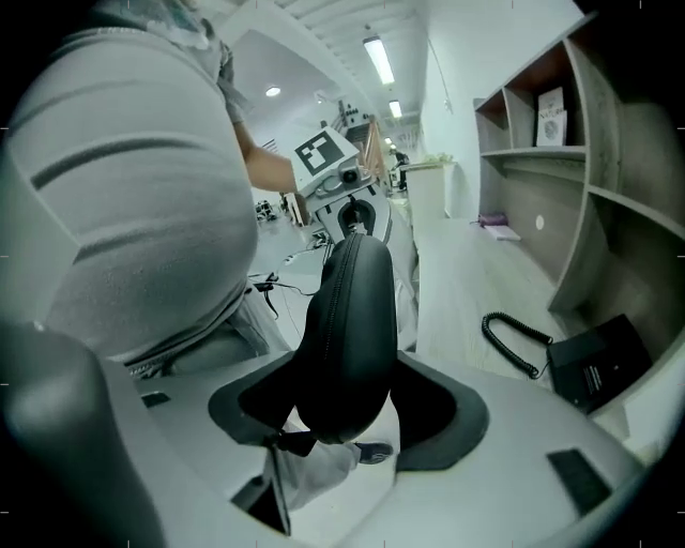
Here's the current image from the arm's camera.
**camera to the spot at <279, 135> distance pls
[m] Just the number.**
2.932

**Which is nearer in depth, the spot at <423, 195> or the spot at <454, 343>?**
spot at <454, 343>

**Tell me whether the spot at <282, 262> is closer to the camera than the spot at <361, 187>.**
no

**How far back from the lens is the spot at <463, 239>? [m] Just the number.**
0.566

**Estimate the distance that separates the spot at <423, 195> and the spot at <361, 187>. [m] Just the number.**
1.304

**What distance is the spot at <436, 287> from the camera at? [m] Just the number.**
0.384

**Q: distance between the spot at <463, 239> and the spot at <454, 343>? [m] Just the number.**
0.508

